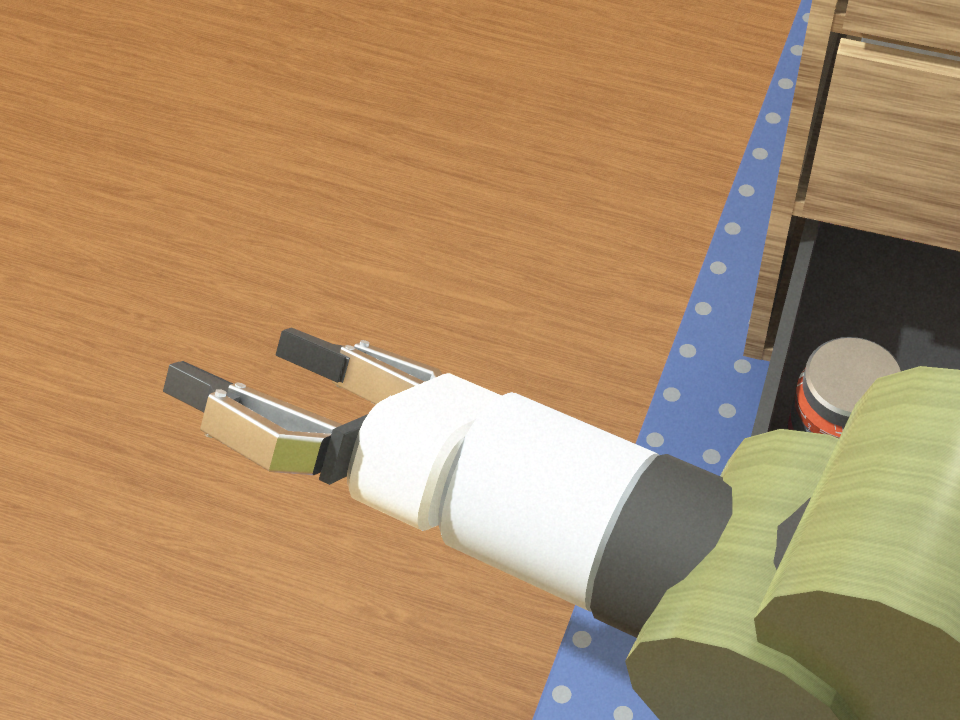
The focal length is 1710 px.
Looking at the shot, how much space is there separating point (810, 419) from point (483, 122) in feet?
4.974

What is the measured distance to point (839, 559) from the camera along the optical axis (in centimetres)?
57.7

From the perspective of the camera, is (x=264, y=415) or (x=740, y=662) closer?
(x=740, y=662)

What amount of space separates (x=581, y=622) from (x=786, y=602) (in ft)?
1.396

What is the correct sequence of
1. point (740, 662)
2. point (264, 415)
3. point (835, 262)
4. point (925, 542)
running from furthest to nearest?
point (835, 262), point (264, 415), point (740, 662), point (925, 542)

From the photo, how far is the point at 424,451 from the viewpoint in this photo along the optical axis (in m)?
0.685

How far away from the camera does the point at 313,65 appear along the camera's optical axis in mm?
2497

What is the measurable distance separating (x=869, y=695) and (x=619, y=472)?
13.2 centimetres

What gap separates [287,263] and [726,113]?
0.665 meters

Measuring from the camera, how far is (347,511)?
6.748 feet

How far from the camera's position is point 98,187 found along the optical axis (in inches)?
93.05

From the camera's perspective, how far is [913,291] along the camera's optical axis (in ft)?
3.693

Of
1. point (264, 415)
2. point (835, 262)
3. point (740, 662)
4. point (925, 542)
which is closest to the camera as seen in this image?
point (925, 542)

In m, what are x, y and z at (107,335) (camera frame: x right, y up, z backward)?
(-0.483, 0.032, -2.215)

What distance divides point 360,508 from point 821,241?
101.6 centimetres

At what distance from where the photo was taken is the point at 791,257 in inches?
45.17

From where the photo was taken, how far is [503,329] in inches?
87.12

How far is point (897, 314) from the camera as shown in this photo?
1.115 metres

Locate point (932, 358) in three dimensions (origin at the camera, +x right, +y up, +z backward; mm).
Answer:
(290, 1, -1094)

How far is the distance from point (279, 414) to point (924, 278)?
578 mm

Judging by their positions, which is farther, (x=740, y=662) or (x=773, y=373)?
(x=773, y=373)

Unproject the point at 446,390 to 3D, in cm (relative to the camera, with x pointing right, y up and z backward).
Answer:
(-1.4, -1.3, -73.3)
